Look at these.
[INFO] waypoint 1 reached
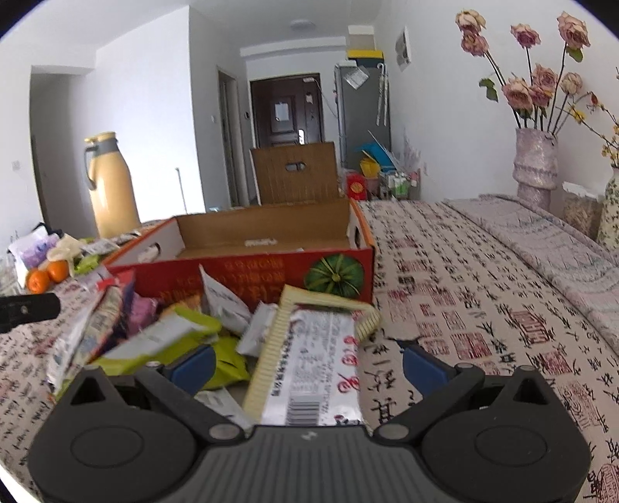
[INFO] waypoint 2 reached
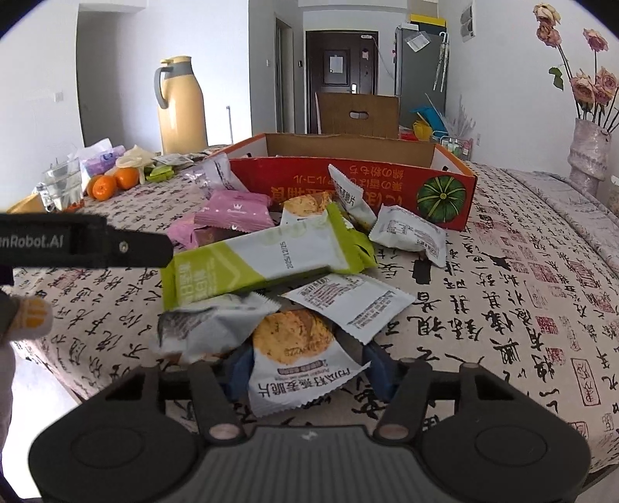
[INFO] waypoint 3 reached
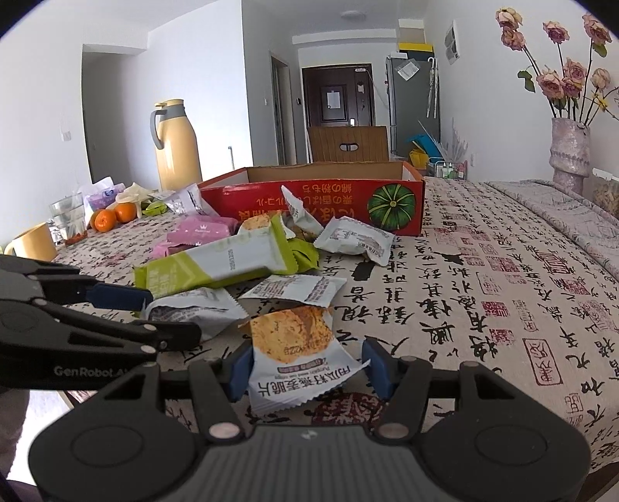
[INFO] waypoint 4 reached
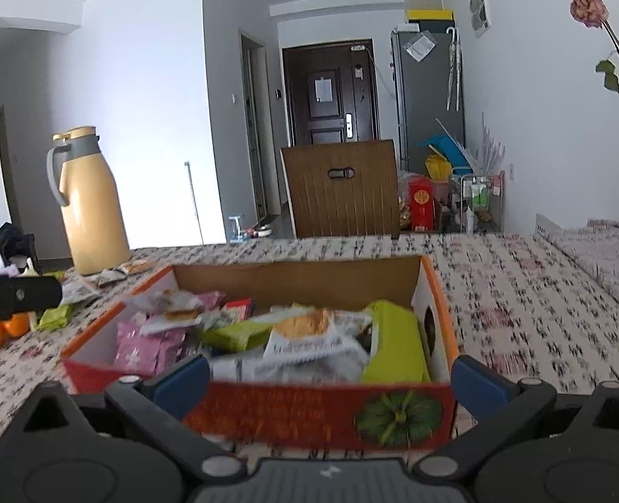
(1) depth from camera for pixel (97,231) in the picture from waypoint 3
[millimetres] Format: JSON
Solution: {"result_mm": 531}
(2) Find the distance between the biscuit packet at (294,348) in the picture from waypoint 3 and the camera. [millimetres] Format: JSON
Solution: {"result_mm": 139}
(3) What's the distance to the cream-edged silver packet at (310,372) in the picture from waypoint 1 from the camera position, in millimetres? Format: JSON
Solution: {"result_mm": 186}
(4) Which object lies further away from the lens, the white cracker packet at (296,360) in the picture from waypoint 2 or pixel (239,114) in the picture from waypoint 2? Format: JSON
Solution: {"result": "pixel (239,114) in the picture from waypoint 2"}
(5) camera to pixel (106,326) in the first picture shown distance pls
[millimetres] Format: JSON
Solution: {"result_mm": 185}
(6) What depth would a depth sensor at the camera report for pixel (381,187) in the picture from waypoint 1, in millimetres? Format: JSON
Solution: {"result_mm": 2234}
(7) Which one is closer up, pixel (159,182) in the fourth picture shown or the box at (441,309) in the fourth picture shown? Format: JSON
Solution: {"result": "box at (441,309) in the fourth picture shown"}
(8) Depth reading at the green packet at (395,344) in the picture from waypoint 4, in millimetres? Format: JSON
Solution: {"result_mm": 269}
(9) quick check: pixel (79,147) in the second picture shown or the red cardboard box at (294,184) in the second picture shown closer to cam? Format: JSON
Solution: {"result": "red cardboard box at (294,184) in the second picture shown"}
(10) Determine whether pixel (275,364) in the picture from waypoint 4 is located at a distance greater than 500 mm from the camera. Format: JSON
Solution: {"result": false}
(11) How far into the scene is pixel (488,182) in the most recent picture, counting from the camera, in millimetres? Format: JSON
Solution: {"result_mm": 1879}
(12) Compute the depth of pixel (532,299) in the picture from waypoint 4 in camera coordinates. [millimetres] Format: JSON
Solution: {"result_mm": 410}
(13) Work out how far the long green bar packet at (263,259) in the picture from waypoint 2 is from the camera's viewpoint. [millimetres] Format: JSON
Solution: {"result_mm": 199}
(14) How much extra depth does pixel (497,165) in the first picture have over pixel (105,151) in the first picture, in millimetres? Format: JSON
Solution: {"result_mm": 306}
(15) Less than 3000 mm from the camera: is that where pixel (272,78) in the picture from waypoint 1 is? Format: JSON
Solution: {"result": false}
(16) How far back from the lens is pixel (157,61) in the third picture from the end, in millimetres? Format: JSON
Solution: {"result_mm": 2183}
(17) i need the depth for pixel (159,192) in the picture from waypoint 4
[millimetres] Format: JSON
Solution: {"result_mm": 2944}
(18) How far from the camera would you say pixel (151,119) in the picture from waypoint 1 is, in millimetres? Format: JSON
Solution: {"result_mm": 2320}
